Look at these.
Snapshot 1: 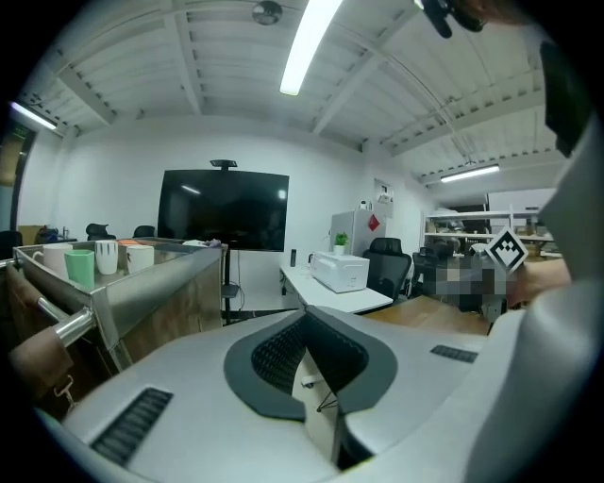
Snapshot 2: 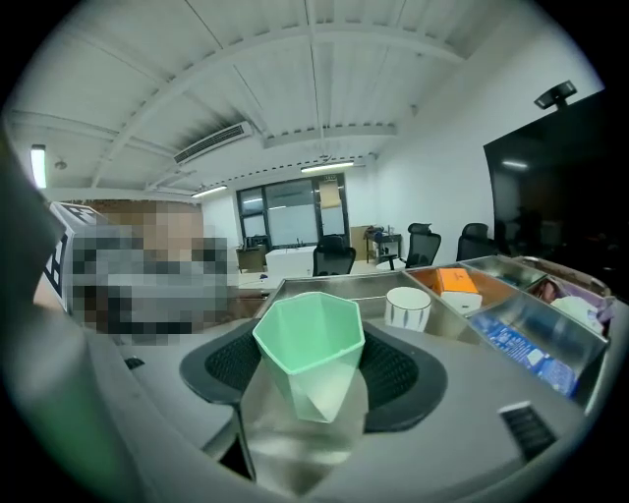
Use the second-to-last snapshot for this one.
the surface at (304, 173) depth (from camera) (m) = 1.86
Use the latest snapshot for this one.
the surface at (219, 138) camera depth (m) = 1.60
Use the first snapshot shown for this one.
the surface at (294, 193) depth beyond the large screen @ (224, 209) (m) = 0.71
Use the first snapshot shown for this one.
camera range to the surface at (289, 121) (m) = 1.75
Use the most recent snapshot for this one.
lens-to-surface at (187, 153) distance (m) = 1.70
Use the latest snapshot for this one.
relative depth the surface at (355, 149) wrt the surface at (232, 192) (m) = -1.11
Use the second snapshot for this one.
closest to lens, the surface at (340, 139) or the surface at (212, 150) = surface at (212, 150)
